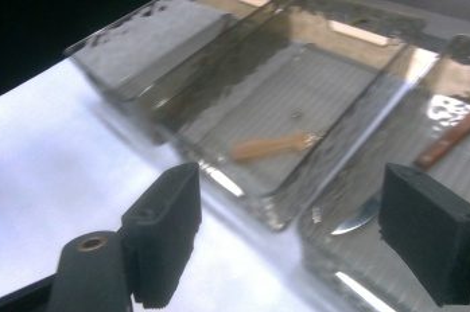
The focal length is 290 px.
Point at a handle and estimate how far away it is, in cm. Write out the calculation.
Location: (255, 148)
Edges: (231, 153), (307, 139)
Apparent size = √((307 − 231)² + (153 − 139)²) = 77 px
Physical size ≈ 8.4 cm
Distance = focal length × physical size / apparent size = 290 × 8.4 / 77 = 31.6 cm
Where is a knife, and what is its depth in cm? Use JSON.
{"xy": [469, 124], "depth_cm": 30.5}
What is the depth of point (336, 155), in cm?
28.0
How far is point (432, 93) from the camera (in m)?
0.337
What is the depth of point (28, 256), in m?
0.292
